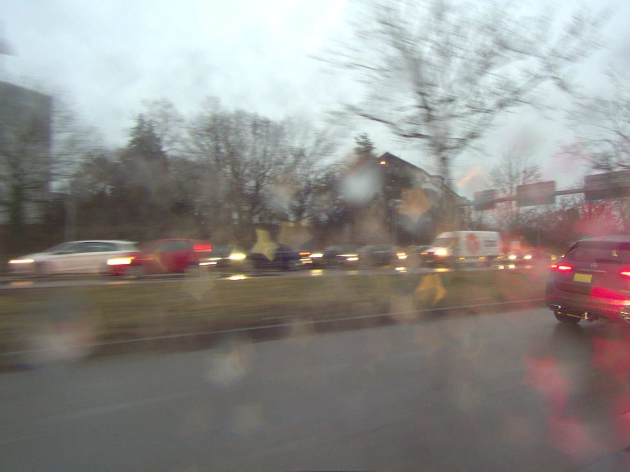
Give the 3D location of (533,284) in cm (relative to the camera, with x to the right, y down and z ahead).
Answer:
(342, 72, 591)

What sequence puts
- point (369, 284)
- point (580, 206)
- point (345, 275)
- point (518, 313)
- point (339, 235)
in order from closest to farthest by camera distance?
point (580, 206)
point (518, 313)
point (369, 284)
point (345, 275)
point (339, 235)

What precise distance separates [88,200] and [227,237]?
11.7 m

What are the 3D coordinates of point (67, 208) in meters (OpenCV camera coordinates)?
(-18.61, -2.01, 30.15)

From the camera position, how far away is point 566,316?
217 inches

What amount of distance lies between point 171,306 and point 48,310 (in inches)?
91.3

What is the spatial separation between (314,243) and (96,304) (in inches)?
1240

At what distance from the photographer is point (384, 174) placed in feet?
139

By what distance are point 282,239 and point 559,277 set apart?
33847 mm

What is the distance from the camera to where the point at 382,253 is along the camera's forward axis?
24.8m

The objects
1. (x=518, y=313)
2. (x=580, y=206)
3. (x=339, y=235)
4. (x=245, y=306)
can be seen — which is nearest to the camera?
(x=580, y=206)

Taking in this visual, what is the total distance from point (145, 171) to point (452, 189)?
85.7 feet

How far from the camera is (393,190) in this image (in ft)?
142

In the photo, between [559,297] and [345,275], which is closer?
[559,297]

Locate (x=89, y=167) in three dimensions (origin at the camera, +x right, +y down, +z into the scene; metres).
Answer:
(-18.67, -5.48, 33.21)

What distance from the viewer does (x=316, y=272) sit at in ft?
46.0

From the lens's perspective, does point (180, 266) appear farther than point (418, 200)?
No

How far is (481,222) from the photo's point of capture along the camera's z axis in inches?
2262

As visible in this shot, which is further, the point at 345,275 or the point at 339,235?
the point at 339,235

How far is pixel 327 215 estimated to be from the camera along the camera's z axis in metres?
46.4

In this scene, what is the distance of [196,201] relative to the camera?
37785 mm

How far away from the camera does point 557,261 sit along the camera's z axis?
572 centimetres

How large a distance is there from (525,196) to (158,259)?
33.7 meters
